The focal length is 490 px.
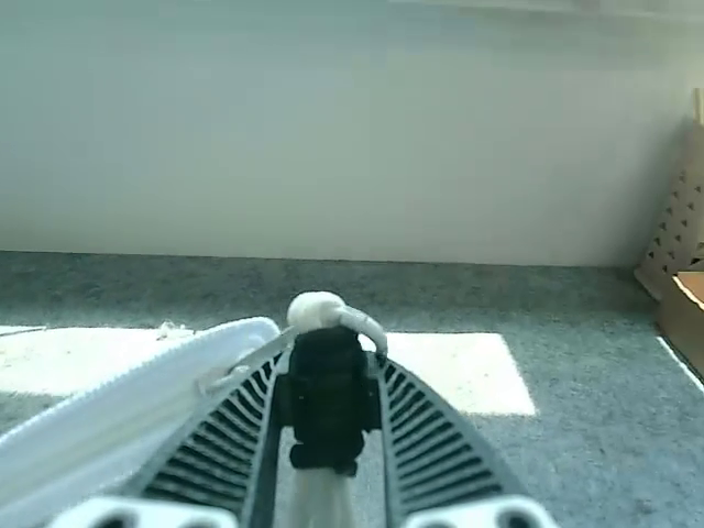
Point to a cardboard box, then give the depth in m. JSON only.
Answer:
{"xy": [684, 286], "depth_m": 0.402}

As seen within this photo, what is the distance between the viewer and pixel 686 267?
0.43 metres

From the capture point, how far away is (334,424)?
0.12 m

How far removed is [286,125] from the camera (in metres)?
0.43

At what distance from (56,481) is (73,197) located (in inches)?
16.43

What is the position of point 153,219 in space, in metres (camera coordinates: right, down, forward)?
(-0.204, -0.043, 0.480)

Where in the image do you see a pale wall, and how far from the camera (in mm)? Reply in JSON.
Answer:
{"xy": [331, 132], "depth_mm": 439}

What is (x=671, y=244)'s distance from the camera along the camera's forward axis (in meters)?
0.46

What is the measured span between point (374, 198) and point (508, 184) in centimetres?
12.7

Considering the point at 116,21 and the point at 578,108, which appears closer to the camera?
the point at 116,21

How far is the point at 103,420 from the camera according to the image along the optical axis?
123mm

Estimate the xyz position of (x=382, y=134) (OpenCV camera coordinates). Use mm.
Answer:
(16, -115, 440)

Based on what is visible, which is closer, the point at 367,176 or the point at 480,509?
the point at 480,509

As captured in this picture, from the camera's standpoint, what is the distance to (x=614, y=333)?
0.42m

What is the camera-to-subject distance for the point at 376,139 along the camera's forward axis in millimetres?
442

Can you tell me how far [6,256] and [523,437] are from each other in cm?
49.2

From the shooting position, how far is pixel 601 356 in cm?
39.8

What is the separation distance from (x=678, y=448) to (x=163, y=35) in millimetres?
476

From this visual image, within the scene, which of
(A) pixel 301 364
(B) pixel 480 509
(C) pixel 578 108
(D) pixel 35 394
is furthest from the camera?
(C) pixel 578 108
